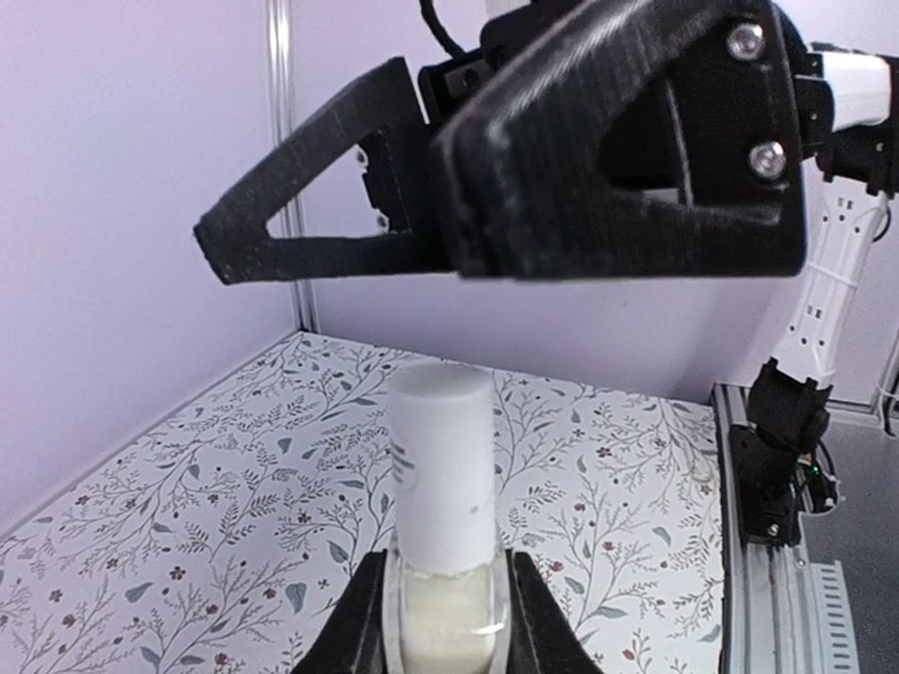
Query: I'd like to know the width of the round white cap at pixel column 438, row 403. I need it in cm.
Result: 1.4 cm wide.
